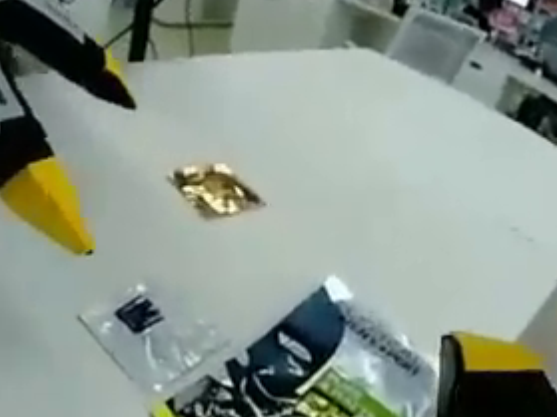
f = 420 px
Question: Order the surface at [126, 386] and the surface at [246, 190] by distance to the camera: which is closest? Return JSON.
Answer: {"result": "surface at [126, 386]"}

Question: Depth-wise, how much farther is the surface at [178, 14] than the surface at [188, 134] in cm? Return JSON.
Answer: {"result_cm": 300.6}

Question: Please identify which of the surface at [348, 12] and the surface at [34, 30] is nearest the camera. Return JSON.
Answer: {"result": "surface at [34, 30]"}

